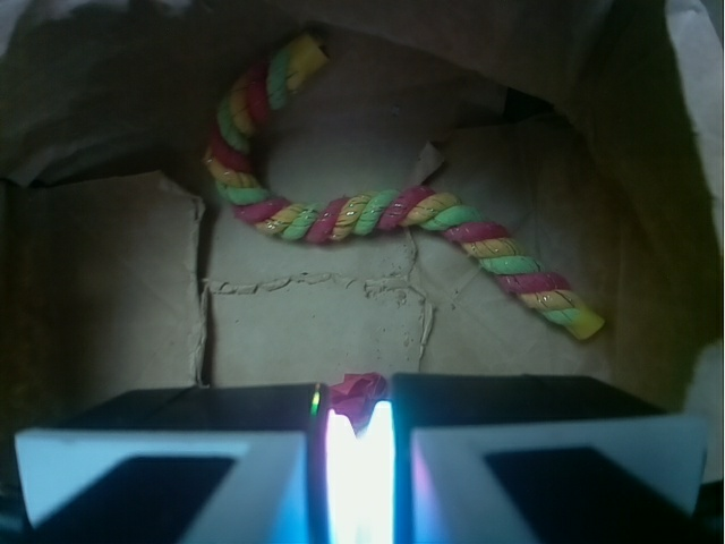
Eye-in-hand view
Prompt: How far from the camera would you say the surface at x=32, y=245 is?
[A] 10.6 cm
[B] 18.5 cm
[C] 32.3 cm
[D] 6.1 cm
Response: B

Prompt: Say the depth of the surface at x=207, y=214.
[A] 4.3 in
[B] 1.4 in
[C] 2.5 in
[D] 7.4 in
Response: D

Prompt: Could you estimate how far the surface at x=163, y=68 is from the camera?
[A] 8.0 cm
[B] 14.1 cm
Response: B

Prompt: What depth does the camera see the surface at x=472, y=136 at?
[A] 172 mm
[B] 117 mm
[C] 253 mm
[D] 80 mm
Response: A

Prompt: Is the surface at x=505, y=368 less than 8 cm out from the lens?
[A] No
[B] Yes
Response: A

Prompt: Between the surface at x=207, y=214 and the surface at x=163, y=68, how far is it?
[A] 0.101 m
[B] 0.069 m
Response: B

